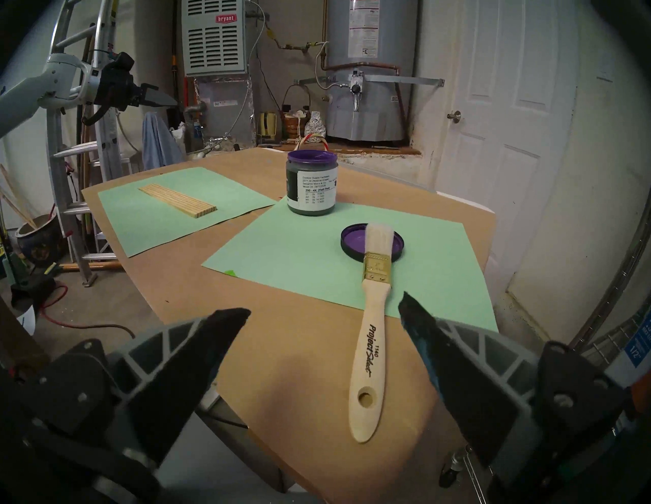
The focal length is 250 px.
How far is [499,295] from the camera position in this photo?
1.07 metres

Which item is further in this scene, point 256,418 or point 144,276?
point 144,276

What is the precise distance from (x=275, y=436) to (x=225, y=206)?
320 mm

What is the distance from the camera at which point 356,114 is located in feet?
5.11

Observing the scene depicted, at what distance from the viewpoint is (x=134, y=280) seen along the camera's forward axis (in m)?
0.22

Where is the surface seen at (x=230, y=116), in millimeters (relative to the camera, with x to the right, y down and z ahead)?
(-597, -835, 1523)

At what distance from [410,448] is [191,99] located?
2120mm

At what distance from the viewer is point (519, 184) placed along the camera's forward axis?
967 millimetres

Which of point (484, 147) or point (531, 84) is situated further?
point (484, 147)

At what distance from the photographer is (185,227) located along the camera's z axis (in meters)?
0.31

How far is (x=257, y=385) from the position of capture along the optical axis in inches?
5.75

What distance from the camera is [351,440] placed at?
0.12 metres

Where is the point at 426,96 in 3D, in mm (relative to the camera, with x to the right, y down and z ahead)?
(704, -1015, 1568)

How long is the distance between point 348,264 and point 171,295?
17.0 centimetres

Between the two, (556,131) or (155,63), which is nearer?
(556,131)

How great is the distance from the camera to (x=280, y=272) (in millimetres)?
241

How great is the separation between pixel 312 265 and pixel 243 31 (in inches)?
61.00

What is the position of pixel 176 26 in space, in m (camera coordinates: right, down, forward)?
(-1.045, -1.558, 1.396)

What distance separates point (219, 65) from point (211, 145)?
50.6cm

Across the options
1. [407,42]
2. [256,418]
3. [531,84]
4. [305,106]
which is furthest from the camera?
[305,106]

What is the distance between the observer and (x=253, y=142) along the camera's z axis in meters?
1.64

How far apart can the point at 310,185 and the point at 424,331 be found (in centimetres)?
26.5

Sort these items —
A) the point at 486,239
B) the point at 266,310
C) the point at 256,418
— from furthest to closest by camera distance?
1. the point at 486,239
2. the point at 266,310
3. the point at 256,418
